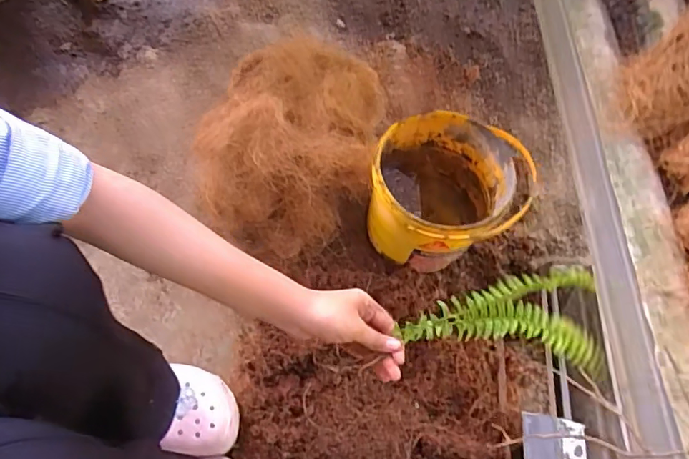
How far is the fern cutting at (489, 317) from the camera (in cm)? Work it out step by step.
Opposite edges: (397, 326), (606, 367)
Real span ≈ 21.7 cm
Apparent span = √((606 - 397)² + (367 - 326)²) = 213 px
Focal length ≈ 500 px
Distance from the camera = focal length × real span / apparent span = 500 × 21.7 / 213 = 50.9 cm
